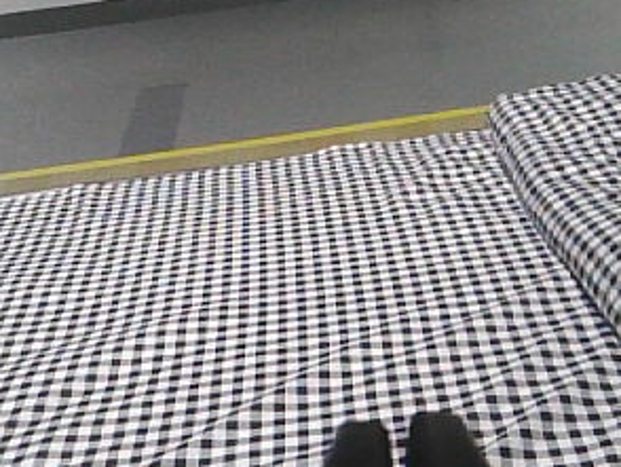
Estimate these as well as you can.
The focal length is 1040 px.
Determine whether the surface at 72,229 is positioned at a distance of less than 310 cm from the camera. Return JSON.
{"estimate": true}
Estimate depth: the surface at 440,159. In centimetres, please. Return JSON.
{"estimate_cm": 142.1}
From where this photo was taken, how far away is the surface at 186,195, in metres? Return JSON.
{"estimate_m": 1.451}
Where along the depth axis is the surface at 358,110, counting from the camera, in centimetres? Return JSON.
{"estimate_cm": 326.5}
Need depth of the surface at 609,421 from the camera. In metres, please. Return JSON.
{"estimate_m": 0.845}
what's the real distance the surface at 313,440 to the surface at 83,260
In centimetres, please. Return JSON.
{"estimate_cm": 51.7}
